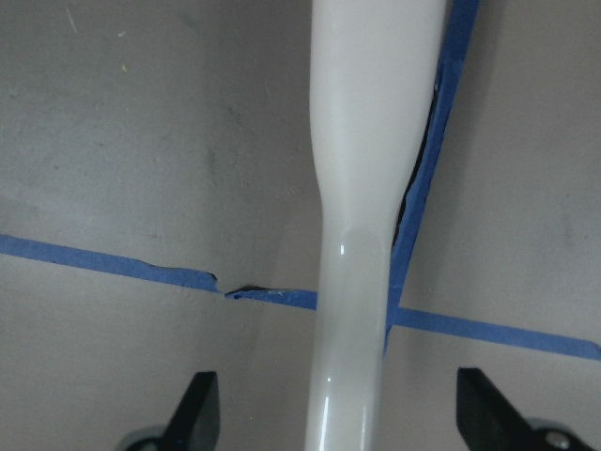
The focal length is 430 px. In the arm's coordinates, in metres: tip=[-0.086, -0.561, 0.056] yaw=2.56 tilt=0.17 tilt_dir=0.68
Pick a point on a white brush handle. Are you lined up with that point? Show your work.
White brush handle: at (374, 47)
Spot straight below the gripper: (335, 385)
Gap right in the picture ≈ 0.011 m
Gap up in the picture ≈ 0.116 m
Picture right, in the arm's axes = (cos(yaw), sin(yaw)) = (cos(2.56), sin(2.56)) = (-0.836, 0.549)
Picture up, in the arm's axes = (-sin(yaw), cos(yaw)) = (-0.549, -0.836)
Move = gap right × picture right + gap up × picture up = 0.011 × (-0.836, 0.549) + 0.116 × (-0.549, -0.836) = (-0.073, -0.091) m
Goal = tip + move = (-0.086, -0.561) + (-0.073, -0.091) = (-0.159, -0.652) m
Distance to move = √((-0.073)² + (-0.091)²) = 0.117 m
Lined up (within 0.02 m)? 0.117 ≥ 0.02, so no
